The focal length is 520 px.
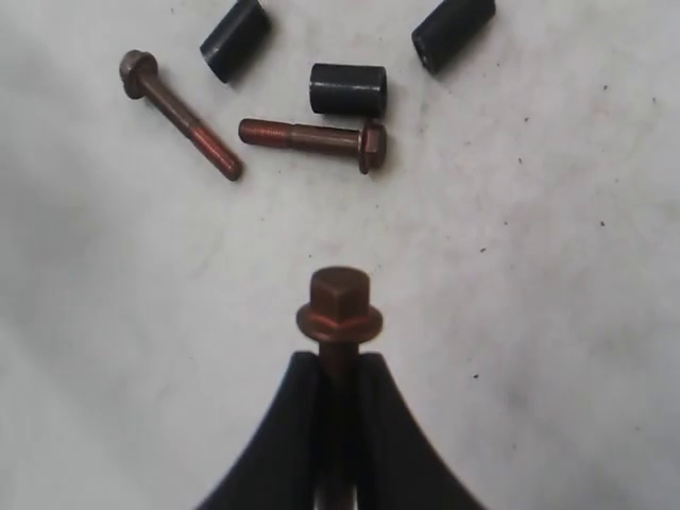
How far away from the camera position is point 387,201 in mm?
209

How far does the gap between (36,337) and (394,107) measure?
204 mm

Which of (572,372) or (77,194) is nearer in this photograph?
(572,372)

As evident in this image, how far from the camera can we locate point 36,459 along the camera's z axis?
0.845 ft

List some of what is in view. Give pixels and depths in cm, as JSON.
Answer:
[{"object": "coppery hex-head bolt", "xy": [340, 303], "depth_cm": 9.7}, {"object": "white tabletop", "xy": [553, 320], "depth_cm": 18.6}]

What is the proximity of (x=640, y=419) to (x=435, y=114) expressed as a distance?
0.128 meters

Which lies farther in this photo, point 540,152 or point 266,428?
point 540,152

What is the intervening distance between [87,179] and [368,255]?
144 millimetres

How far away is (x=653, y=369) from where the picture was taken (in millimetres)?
173

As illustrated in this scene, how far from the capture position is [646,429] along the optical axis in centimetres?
17.2

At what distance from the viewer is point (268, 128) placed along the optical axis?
0.722 ft

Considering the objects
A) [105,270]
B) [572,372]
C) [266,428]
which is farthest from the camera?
[105,270]

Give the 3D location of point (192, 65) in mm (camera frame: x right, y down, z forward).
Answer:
(-70, -77, 243)

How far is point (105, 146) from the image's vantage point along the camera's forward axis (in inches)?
9.93

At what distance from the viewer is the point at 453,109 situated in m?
0.204

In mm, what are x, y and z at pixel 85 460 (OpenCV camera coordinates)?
(-122, 107, 248)

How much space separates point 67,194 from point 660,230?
0.833 ft

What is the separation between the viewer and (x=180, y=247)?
0.776ft
